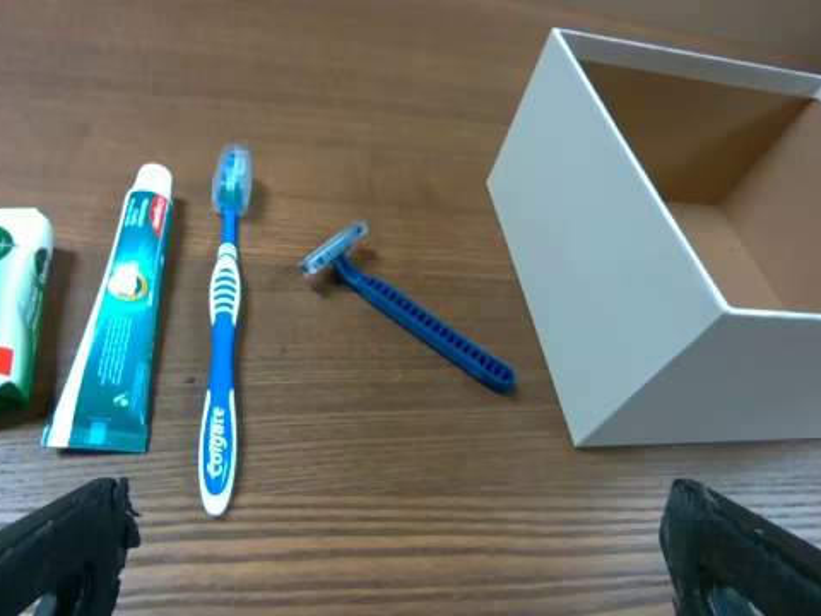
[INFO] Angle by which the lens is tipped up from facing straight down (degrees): 41
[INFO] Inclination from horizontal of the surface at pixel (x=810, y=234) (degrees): 89
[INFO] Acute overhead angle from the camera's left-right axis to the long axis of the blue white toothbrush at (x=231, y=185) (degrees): 80
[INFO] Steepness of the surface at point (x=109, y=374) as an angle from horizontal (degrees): 9
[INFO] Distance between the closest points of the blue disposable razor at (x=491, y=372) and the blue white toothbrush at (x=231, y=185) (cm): 2.8
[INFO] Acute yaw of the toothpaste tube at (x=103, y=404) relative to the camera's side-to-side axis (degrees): 81
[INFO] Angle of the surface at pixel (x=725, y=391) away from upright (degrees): 1
